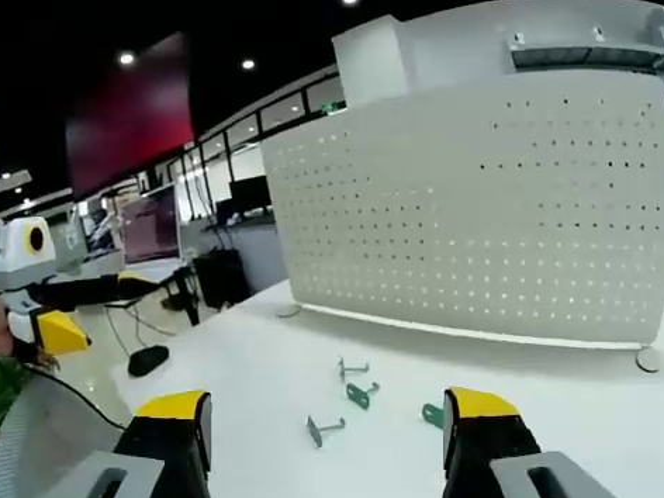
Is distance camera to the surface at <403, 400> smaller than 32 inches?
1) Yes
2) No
1
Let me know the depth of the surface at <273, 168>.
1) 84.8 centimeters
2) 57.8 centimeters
2
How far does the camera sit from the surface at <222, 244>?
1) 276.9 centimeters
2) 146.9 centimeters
1
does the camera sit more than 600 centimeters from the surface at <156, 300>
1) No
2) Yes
1
